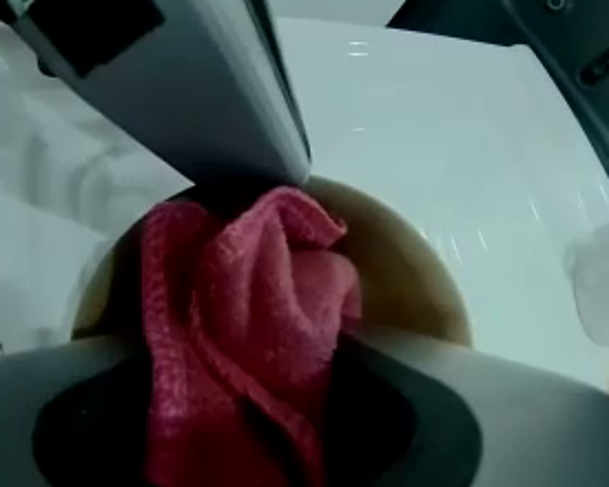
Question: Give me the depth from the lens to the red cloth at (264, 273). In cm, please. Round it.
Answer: 8 cm.

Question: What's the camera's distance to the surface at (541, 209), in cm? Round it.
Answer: It's roughly 24 cm from the lens.

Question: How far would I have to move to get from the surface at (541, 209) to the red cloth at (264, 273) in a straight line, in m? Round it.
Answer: Approximately 0.26 m.

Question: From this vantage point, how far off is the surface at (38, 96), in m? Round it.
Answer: Somewhere near 0.11 m.

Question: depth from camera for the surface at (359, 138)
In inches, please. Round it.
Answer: Roughly 7 in.

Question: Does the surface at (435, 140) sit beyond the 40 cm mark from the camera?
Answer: No

